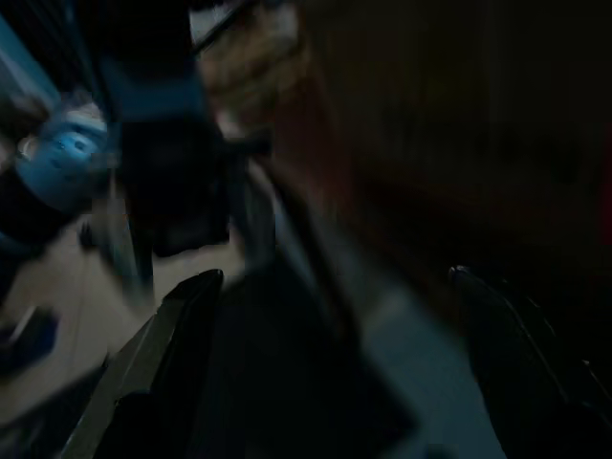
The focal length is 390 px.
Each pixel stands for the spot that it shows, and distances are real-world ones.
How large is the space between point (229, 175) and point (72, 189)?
0.401 feet

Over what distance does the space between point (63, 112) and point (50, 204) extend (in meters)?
0.06

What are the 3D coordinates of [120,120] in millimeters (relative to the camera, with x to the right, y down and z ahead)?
(-79, -45, 163)

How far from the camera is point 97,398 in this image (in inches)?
2.55

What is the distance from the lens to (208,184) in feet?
0.56

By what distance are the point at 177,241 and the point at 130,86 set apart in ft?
0.23

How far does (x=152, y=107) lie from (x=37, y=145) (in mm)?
122

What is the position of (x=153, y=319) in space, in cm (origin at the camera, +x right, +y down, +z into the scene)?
(-3.2, 2.0, 8.0)

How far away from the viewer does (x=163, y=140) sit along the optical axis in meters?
0.16

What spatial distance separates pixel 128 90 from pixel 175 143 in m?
0.03

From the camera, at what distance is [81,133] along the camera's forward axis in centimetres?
22.4

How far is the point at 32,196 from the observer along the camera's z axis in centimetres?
24.2

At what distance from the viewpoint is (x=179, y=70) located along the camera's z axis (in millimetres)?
165

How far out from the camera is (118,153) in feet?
0.52

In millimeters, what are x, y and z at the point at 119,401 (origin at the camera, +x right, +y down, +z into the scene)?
(-31, 29, 63)

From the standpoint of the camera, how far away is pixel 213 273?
4.13 inches

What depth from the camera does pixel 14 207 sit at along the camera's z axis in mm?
243
